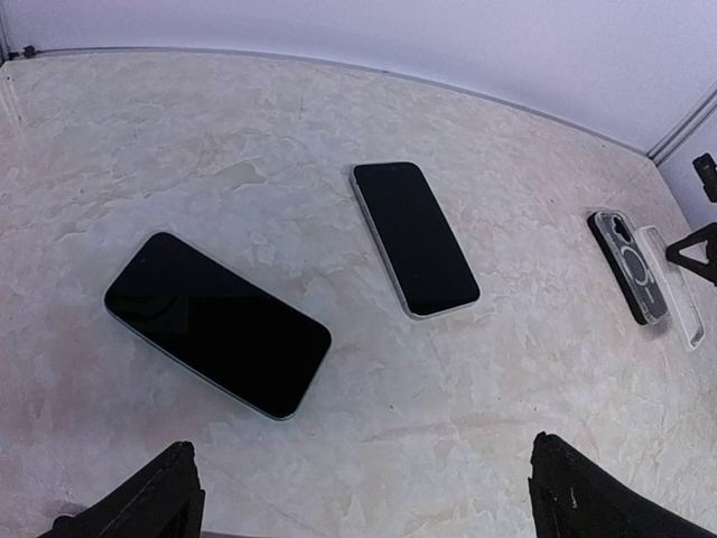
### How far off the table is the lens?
Around 24.9 cm

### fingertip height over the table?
Around 14.7 cm

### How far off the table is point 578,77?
Around 7.3 cm

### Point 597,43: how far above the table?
Around 14.3 cm

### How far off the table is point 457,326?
Around 0.0 cm

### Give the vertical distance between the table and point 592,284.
Around 0.0 cm

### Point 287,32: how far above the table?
Around 1.7 cm

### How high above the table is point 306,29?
Around 2.4 cm

